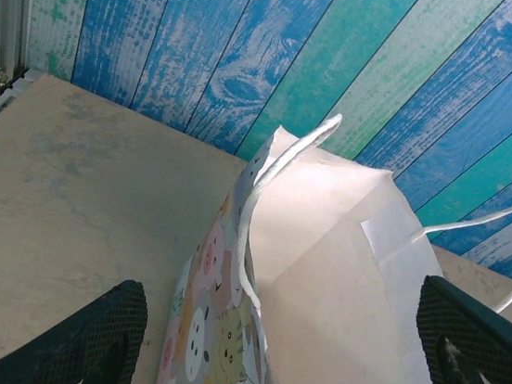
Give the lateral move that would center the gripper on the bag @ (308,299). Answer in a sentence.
The side offset from the fingertips to the bag @ (308,299) works out to 0.028 metres right.

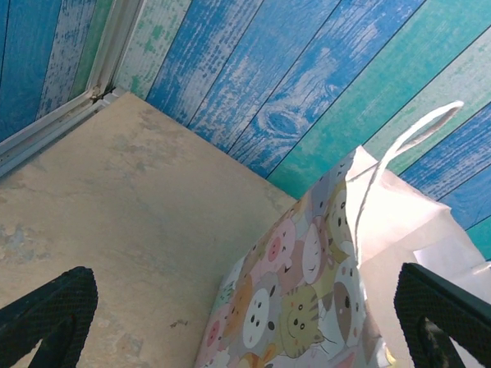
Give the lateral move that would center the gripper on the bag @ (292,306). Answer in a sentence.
The side offset from the fingertips to the bag @ (292,306) works out to 0.034 metres right.

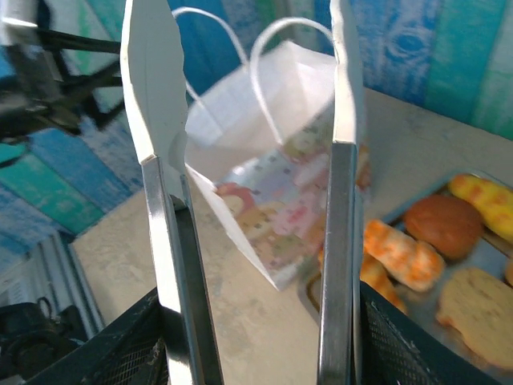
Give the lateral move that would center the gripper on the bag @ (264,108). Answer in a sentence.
The side offset from the fingertips to the bag @ (264,108) works out to 0.005 metres right.

